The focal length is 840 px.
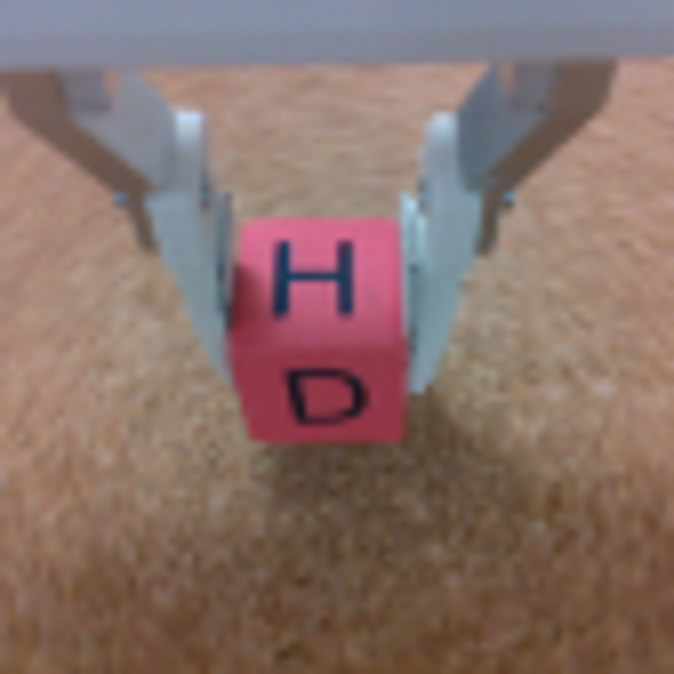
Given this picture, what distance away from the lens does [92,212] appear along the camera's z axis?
26.7 centimetres

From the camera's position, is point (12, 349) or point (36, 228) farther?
point (36, 228)

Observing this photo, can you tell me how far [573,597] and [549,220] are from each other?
0.114 m

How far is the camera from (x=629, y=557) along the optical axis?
7.14 inches

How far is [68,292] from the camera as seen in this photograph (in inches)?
9.65

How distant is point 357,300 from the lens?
0.554 ft

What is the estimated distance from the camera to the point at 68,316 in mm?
239

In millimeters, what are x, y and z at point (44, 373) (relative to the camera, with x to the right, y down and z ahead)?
(-80, 9, 227)

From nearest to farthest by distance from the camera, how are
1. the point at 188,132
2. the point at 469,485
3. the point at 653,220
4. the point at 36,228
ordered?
the point at 188,132 < the point at 469,485 < the point at 653,220 < the point at 36,228

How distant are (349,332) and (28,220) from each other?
14.7 centimetres

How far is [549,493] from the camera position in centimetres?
19.2

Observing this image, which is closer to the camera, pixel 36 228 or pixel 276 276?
pixel 276 276

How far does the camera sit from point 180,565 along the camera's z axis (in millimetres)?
189

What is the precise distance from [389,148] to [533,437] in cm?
11.7

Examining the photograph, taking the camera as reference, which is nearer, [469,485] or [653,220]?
[469,485]

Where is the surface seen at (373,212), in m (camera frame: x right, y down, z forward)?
(0.009, -0.038, 0.257)

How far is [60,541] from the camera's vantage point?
0.195m

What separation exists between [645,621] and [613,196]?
12.8cm

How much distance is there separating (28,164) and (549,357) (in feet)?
0.606

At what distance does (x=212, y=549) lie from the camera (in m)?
0.191

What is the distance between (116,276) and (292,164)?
69 millimetres

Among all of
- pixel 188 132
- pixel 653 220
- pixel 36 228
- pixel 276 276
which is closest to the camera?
pixel 188 132

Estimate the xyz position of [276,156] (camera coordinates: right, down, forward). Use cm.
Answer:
(-2.2, -6.0, 27.8)
